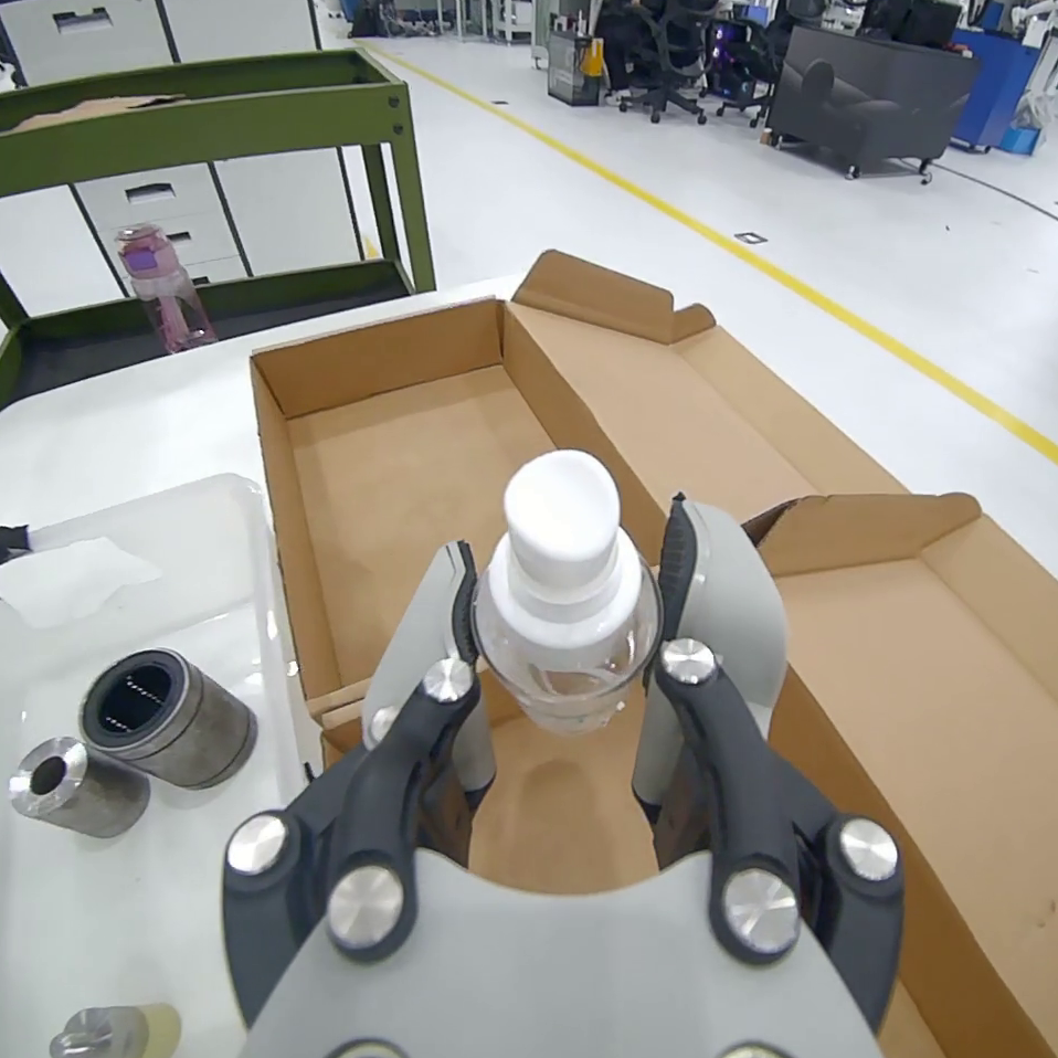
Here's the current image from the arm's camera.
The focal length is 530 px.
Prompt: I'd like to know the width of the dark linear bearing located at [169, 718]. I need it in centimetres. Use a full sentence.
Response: The dark linear bearing located at [169, 718] measures 5.7 cm across.

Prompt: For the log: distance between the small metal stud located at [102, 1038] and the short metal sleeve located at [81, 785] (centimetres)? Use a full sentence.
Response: Going straight from the small metal stud located at [102, 1038] to the short metal sleeve located at [81, 785] covers 10.8 cm.

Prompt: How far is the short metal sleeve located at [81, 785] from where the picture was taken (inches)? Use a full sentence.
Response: The z-distance from the camera to the short metal sleeve located at [81, 785] is 9.2 in.

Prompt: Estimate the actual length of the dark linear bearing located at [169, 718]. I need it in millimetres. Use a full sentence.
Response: The length of the dark linear bearing located at [169, 718] is about 82 mm.

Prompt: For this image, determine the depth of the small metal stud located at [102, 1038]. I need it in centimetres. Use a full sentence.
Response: In camera coordinates, the small metal stud located at [102, 1038] has a depth of 18.0 cm.

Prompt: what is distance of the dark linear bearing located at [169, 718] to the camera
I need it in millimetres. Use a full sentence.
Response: The distance between the lens and the dark linear bearing located at [169, 718] is 234 mm.

